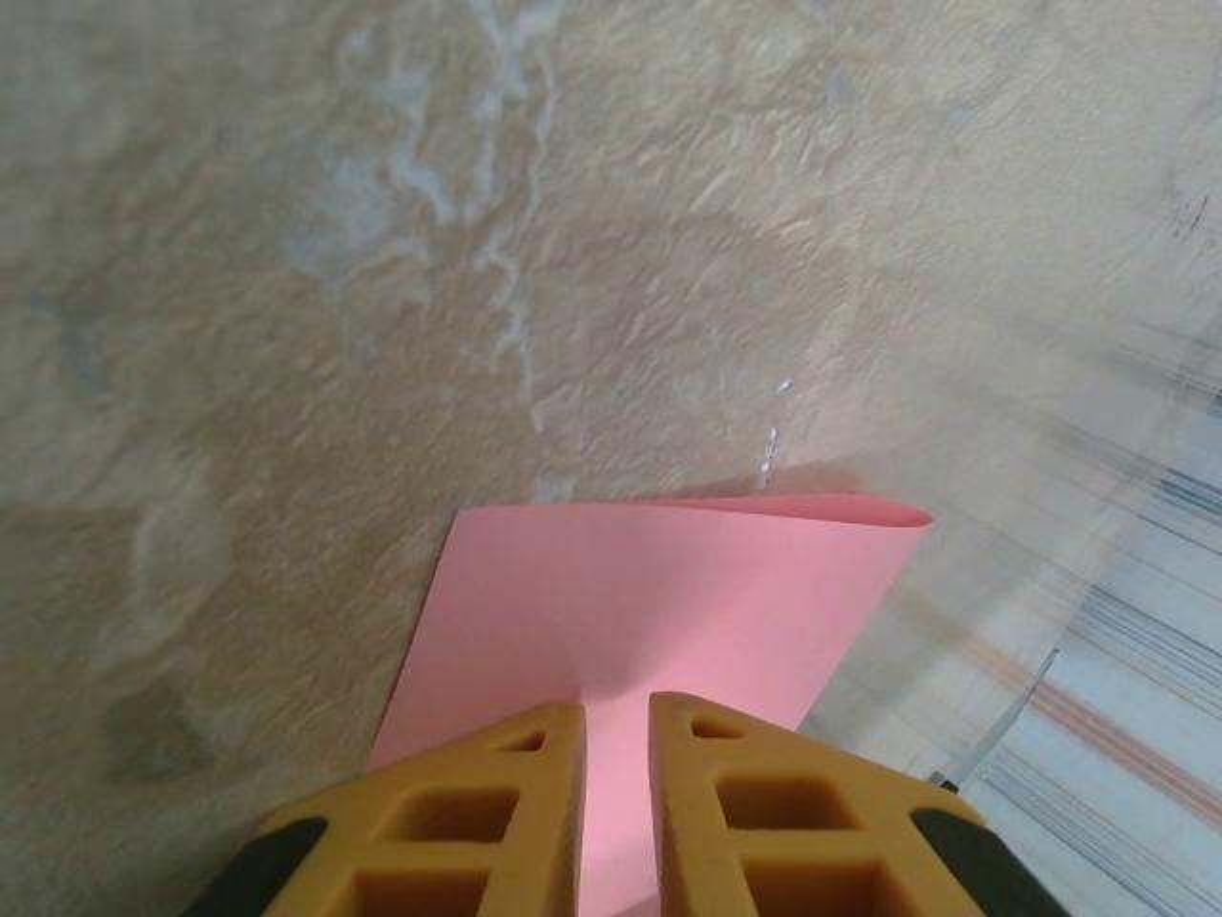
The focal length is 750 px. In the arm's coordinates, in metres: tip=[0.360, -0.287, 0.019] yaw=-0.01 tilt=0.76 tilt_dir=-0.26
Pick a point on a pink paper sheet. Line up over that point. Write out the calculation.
Pink paper sheet: pixel (736, 600)
Spot straight below the gripper: (594, 710)
Gap right in the picture ≈ 0.025 m
Gap up in the picture ≈ 0.003 m
Picture right, in the arm's axes = (cos(yaw), sin(yaw)) = (cos(-0.01), sin(-0.01)) = (1.000, -0.010)
Picture up, in the arm's axes = (-sin(yaw), cos(yaw)) = (0.010, 1.000)
Move = gap right × picture right + gap up × picture up = 0.025 × (1.000, -0.010) + 0.003 × (0.010, 1.000) = (0.025, 0.003) m
Goal = tip + move = (0.360, -0.287) + (0.025, 0.003) = (0.385, -0.284) m
Length of the move = √(0.025² + 0.003²) = 0.025 m
Lined up already (within 0.02 m)? 0.025 ≥ 0.02, so no
